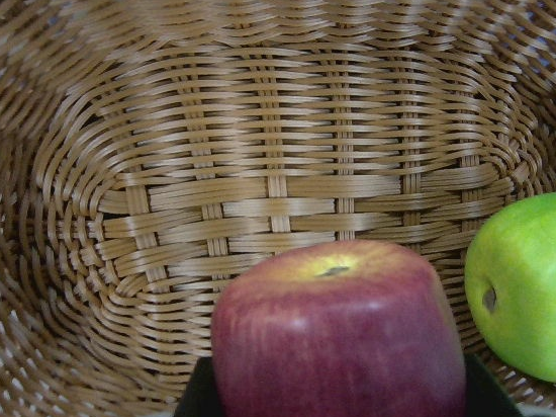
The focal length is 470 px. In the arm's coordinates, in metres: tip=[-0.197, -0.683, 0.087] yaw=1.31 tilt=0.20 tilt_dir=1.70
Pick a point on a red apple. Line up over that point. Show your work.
Red apple: at (339, 357)
Going straight down, the gripper lands at: (334, 373)
Error right in the image ≈ -0.008 m
Error up in the image ≈ 0.019 m
Image right, in the arm's axes = (cos(yaw), sin(yaw)) = (cos(1.31), sin(1.31)) = (0.258, 0.966)
Image up, in the arm's axes = (-sin(yaw), cos(yaw)) = (-0.966, 0.258)
Move = error right × image right + error up × image up = -0.008 × (0.258, 0.966) + 0.019 × (-0.966, 0.258) = (-0.020, -0.003) m
Goal = tip + move = (-0.197, -0.683) + (-0.020, -0.003) = (-0.217, -0.686) m
Length of the move = √((-0.020)² + (-0.003)²) = 0.02022 m
Lined up before the move (within 0.02 m)? 0.02022 ≥ 0.02, so no
